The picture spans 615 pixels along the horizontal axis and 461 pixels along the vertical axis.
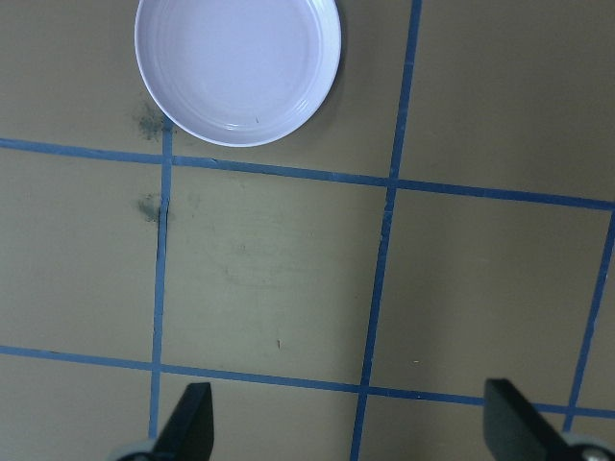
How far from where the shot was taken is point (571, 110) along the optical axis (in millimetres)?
454

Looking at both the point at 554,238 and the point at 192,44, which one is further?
the point at 554,238

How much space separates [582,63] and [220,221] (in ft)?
1.334

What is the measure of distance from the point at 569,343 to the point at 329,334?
270 mm

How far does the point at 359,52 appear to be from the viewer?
449mm

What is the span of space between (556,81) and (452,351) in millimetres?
308

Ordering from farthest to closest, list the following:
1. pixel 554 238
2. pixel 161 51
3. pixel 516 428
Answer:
pixel 554 238, pixel 161 51, pixel 516 428

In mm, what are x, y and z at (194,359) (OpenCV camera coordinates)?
(-136, 152, 510)

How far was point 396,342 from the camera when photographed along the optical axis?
0.501m

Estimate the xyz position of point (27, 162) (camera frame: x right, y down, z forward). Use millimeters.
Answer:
(-307, -70, 476)

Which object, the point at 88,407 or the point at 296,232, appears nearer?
the point at 296,232

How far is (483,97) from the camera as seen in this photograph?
0.454 metres

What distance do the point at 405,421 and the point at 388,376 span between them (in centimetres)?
6.0

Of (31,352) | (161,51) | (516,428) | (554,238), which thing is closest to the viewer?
(516,428)

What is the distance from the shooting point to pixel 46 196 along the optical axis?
48.2 centimetres

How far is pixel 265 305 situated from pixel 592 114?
1.307 ft

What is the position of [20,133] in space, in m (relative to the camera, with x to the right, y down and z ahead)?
(-0.311, -0.100, 0.471)

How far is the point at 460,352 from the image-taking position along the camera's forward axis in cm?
50.2

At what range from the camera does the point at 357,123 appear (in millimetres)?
461

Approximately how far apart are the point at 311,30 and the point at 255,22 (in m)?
0.057

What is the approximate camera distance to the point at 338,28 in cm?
42.4

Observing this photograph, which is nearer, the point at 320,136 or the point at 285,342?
the point at 320,136

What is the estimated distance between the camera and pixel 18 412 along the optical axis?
0.527 meters
